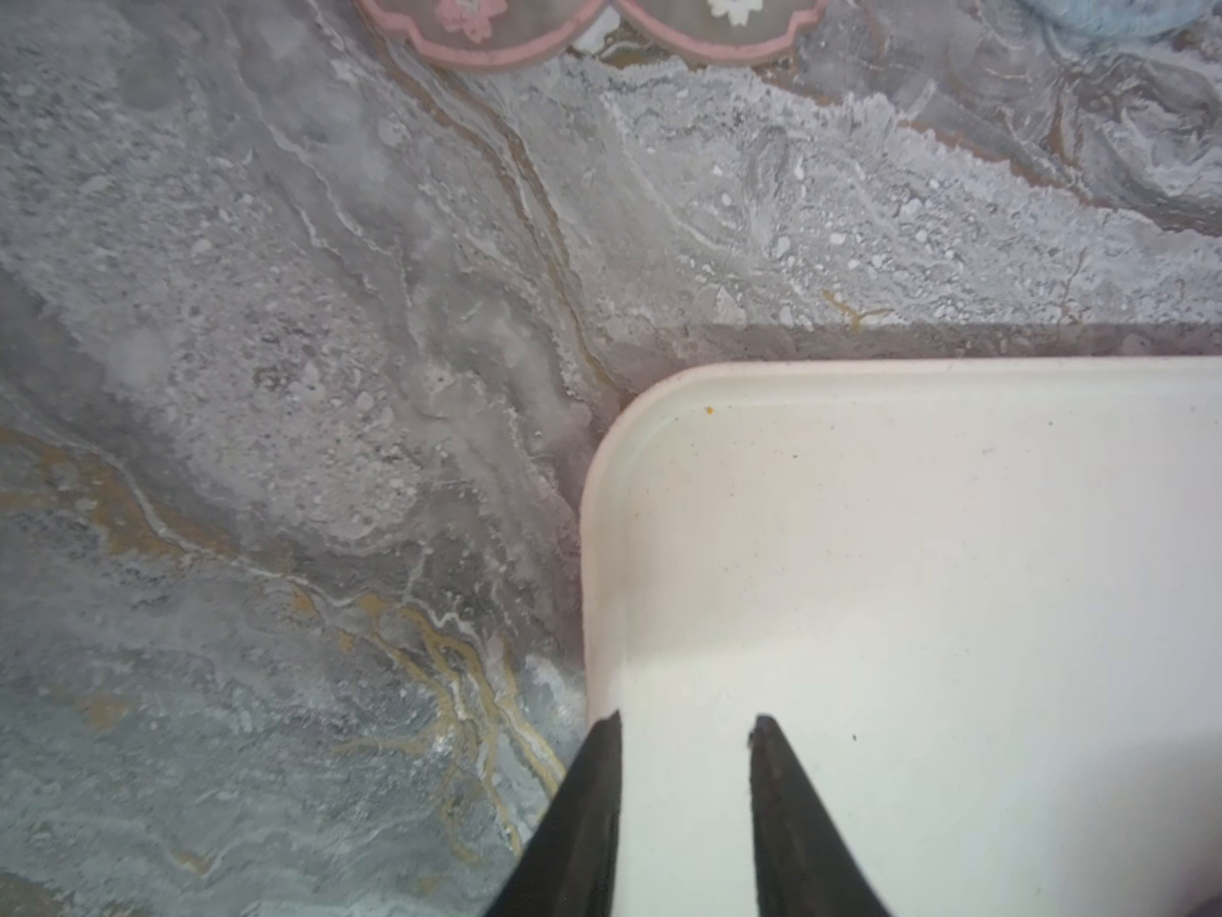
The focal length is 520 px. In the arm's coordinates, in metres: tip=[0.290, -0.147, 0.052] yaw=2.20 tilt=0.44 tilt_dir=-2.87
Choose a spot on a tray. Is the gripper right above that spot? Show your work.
Tray: at (1056, 590)
Where the gripper would land: (657, 651)
Offset right in the picture ≈ 0.119 m
Offset up in the picture ≈ 0.009 m
Picture right, in the arm's axes = (cos(yaw), sin(yaw)) = (cos(2.20), sin(2.20)) = (-0.589, 0.808)
Picture up, in the arm's axes = (-sin(yaw), cos(yaw)) = (-0.808, -0.589)
Move = offset right × picture right + offset up × picture up = 0.119 × (-0.589, 0.808) + 0.009 × (-0.808, -0.589) = (-0.077, 0.091) m
New position = tip + move = (0.290, -0.147) + (-0.077, 0.091) = (0.213, -0.056) m
Length of the move = √((-0.077)² + 0.091²) = 0.119 m
Lined up (within 0.02 m)? 0.119 ≥ 0.02, so no
